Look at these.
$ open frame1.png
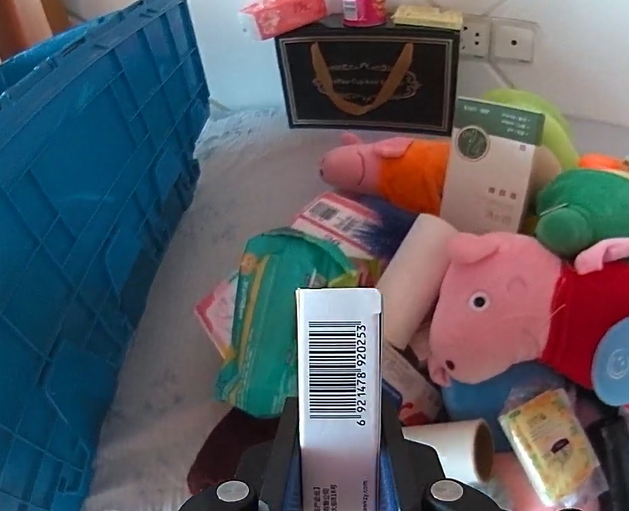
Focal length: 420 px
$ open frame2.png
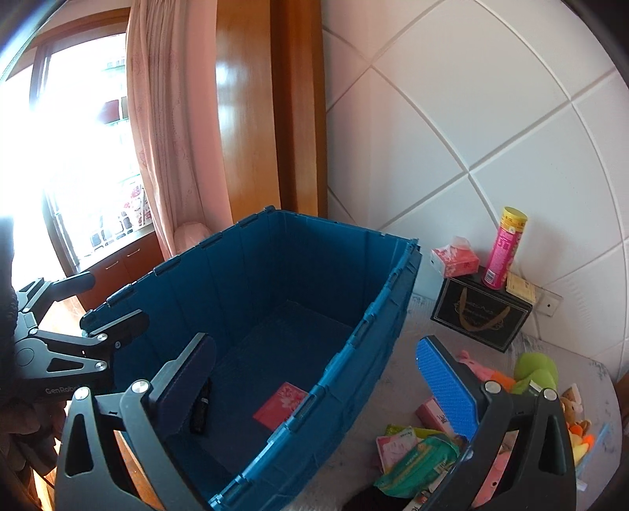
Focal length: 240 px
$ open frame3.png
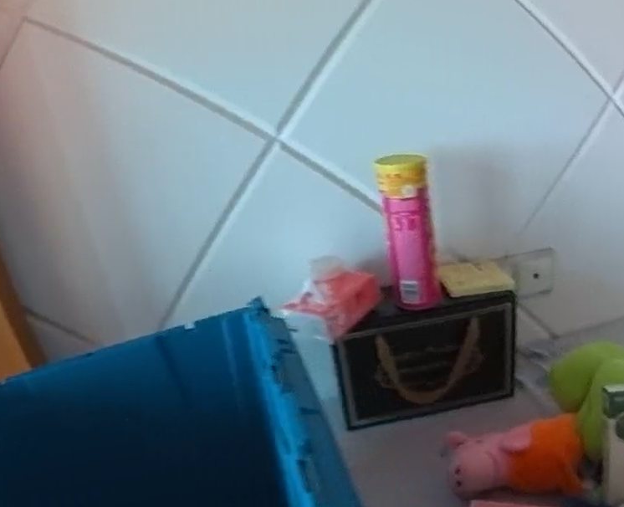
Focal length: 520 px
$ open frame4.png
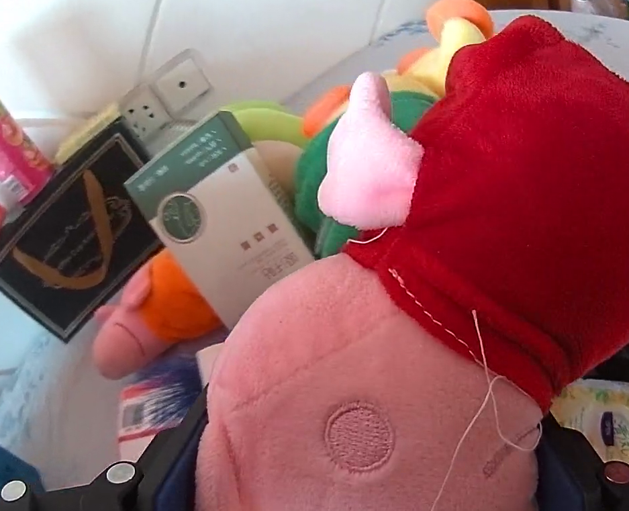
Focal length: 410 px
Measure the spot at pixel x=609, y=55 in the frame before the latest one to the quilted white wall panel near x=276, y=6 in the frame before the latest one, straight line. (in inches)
22.6 inches.
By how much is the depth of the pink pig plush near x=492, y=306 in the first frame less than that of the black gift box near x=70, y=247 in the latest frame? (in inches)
8.8 inches.
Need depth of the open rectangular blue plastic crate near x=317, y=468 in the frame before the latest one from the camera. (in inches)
11.3 inches.
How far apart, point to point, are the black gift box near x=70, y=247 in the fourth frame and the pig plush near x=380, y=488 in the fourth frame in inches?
20.7 inches.
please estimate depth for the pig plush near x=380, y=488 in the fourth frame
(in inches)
2.8 inches.
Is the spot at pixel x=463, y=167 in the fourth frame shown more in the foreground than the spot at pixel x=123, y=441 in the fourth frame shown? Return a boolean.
True
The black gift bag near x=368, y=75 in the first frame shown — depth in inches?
23.7 inches.
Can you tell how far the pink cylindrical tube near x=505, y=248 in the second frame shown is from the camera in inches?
17.3 inches.
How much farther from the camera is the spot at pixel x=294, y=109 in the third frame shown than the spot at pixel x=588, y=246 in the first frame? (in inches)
18.5 inches.
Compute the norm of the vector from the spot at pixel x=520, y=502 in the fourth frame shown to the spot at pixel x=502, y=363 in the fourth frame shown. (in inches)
1.3 inches.
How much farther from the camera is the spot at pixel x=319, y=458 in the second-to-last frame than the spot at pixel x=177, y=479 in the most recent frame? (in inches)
8.8 inches.
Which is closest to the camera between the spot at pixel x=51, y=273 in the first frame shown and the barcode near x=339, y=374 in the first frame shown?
The barcode near x=339, y=374 in the first frame shown.
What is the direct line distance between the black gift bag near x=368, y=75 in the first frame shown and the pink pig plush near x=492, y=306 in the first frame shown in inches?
18.5 inches.
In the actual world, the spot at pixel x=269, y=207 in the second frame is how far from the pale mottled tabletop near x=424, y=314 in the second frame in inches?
22.5 inches.
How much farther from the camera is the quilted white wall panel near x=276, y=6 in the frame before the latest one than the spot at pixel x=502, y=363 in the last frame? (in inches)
23.6 inches.
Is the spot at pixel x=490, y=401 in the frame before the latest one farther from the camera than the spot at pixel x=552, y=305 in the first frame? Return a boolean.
True
